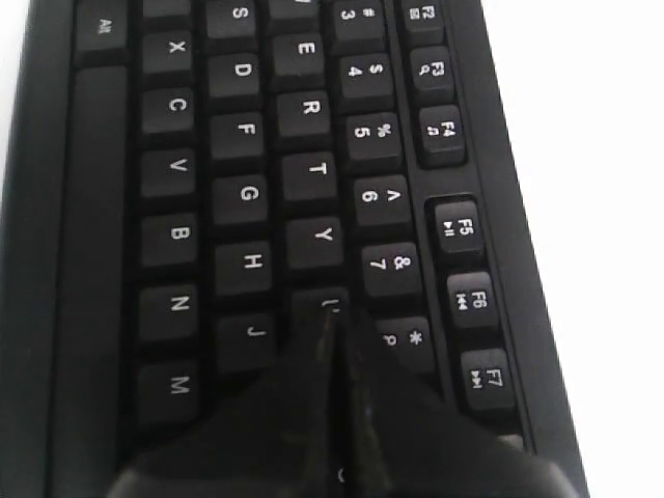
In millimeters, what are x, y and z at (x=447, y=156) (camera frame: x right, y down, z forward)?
(32, -20, 142)

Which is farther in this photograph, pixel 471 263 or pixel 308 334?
pixel 471 263

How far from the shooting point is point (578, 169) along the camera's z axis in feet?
0.52

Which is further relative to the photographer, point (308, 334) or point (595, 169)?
point (595, 169)

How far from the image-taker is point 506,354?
4.98 inches

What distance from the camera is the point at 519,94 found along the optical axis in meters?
0.17

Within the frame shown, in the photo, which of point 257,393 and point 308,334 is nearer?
point 257,393

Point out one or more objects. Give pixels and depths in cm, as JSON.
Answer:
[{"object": "keyboard", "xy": [249, 135], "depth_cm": 14.4}]

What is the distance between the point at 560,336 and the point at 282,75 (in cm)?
10.8

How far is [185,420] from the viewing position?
0.12 meters

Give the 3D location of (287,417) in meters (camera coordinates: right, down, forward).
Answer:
(-0.006, 0.026, 0.069)

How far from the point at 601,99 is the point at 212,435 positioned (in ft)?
0.52

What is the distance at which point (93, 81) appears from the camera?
0.15m

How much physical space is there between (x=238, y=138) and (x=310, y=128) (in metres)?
0.02

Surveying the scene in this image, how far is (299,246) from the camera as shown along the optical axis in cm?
13.4

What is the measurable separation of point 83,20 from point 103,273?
3.14 inches

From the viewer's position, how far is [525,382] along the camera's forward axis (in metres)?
0.12

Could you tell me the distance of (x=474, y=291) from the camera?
129 mm
